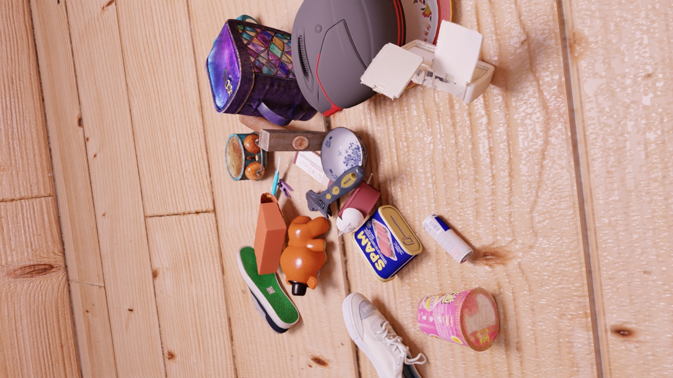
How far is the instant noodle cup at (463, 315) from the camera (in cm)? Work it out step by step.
Opposite edges: (416, 319), (499, 319)
True span ≈ 13.7 cm
Span in the image = 499 − 416 = 83 px
Focal length ≈ 480 px
Distance from the camera = focal length × true span ÷ span in the image = 480 × 13.7 ÷ 83 = 79.2 cm
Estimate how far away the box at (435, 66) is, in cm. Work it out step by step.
Opposite edges: (369, 65), (494, 71)
True span ≈ 17.7 cm
Span in the image = √((494 − 369)² + (71 − 65)²) = 125 px
Distance from the camera = focal length × true span ÷ span in the image = 480 × 17.7 ÷ 125 = 68.0 cm
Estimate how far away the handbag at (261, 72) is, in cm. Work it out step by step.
Opposite edges: (215, 108), (314, 108)
True span ≈ 20.4 cm
Span in the image = 314 − 215 = 99 px
Distance from the camera = focal length × true span ÷ span in the image = 480 × 20.4 ÷ 99 = 98.9 cm
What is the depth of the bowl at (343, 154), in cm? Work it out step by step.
Opposite edges: (334, 128), (334, 181)
True span ≈ 10.4 cm
Span in the image = 181 − 128 = 53 px
Distance from the camera = focal length × true span ÷ span in the image = 480 × 10.4 ÷ 53 = 94.2 cm
